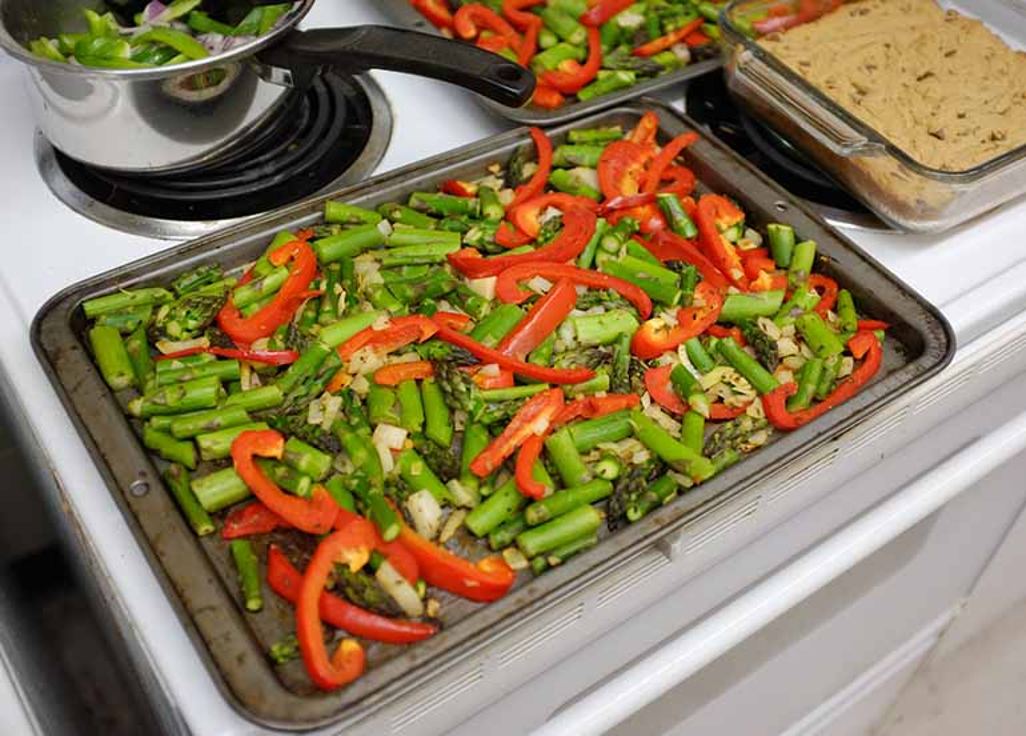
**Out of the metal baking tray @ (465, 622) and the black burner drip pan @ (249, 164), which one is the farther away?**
the black burner drip pan

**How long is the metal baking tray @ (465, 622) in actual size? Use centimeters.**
39.6cm

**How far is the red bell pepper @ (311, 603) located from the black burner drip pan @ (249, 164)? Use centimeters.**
32.0cm

